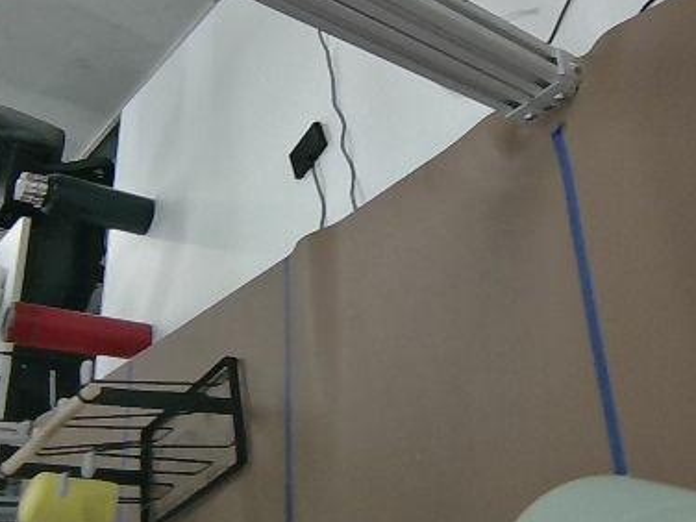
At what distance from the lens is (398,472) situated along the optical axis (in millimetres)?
751

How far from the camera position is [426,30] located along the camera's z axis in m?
0.589

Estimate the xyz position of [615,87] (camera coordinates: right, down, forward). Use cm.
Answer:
(20.5, -13.3, 63.6)

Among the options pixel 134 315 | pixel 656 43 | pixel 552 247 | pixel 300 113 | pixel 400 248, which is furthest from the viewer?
pixel 134 315

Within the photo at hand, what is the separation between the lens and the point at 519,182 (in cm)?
70.0

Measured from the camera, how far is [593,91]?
0.652 meters

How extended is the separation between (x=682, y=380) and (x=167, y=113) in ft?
4.322

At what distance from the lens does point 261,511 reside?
913mm

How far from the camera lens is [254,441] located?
0.954 metres

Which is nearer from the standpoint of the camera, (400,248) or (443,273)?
(443,273)

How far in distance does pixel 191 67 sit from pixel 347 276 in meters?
0.895

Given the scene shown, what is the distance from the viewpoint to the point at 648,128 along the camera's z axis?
602 mm

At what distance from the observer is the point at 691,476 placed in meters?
0.524

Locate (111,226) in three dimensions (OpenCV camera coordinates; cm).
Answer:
(-42.9, -6.4, 161.2)

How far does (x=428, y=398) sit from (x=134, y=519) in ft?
1.887

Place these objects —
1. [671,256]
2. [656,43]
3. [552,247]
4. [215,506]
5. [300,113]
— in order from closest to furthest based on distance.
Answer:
[671,256] < [656,43] < [552,247] < [215,506] < [300,113]

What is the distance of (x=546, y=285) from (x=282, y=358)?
37.8 cm

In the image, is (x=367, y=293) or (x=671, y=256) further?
(x=367, y=293)

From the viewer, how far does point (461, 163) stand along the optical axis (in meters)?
0.765

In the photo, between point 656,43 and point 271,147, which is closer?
point 656,43

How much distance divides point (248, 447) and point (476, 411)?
35.5 centimetres

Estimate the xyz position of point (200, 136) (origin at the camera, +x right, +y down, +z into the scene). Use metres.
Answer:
(-0.256, -0.220, 1.522)

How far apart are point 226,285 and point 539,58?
0.776m
